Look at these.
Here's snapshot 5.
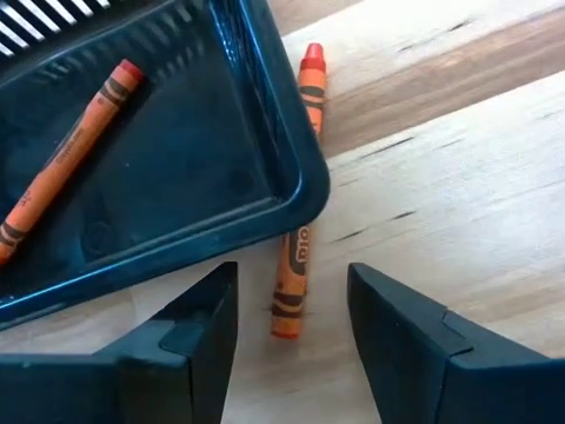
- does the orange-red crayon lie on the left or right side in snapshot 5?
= left
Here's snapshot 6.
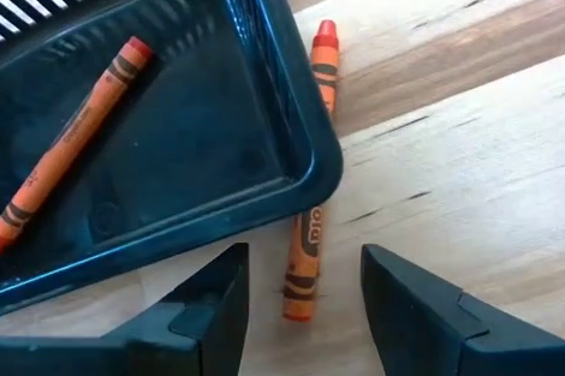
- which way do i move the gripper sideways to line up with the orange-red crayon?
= left
